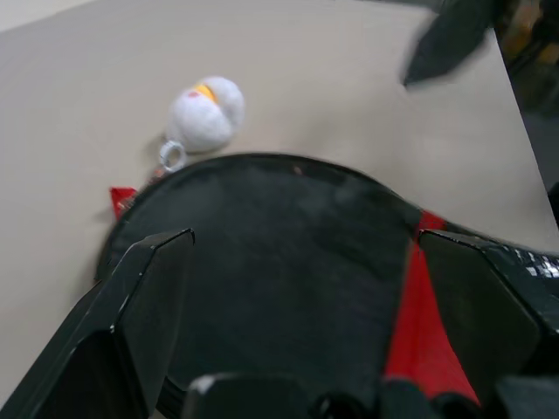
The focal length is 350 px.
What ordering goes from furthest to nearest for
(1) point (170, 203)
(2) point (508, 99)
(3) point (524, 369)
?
(2) point (508, 99) → (1) point (170, 203) → (3) point (524, 369)

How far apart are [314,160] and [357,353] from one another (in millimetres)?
139

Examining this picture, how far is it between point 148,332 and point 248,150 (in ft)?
0.733

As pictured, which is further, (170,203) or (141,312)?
(170,203)

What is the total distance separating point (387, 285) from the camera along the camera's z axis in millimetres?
197

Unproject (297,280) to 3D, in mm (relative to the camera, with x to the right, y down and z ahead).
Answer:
(10, 39, 195)

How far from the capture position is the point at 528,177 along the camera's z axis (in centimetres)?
28.9

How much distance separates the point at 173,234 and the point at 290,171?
0.162 metres

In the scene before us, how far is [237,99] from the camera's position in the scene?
0.908ft

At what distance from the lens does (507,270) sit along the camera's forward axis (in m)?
0.070

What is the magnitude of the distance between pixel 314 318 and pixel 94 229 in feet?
0.463

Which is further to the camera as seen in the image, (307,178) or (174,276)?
(307,178)

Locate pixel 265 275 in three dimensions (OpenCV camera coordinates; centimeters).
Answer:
(-0.8, 3.6, 19.5)

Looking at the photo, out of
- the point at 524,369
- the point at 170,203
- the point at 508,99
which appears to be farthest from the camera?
the point at 508,99

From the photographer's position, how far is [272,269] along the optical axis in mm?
198

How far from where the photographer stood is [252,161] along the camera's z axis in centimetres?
24.6

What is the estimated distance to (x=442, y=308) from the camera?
8.9cm

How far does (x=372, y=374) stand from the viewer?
161 mm

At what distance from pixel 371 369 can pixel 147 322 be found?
0.426 ft

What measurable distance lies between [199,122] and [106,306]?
8.14 inches

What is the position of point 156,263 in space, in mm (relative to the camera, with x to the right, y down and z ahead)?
(-26, 11, 73)

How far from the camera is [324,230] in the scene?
221 millimetres
